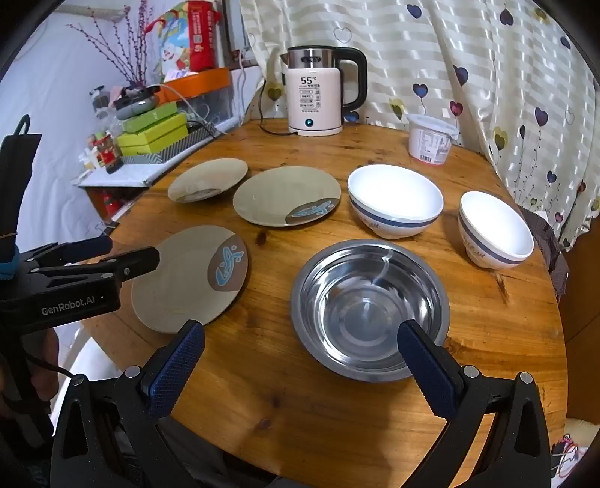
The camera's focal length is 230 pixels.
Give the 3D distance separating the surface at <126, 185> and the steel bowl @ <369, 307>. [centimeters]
66.3
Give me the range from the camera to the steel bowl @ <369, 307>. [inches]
8.0
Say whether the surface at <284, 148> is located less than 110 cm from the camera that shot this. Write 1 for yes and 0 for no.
1
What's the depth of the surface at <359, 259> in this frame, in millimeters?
210
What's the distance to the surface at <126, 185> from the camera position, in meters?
0.490
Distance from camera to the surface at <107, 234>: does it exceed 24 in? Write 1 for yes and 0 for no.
0
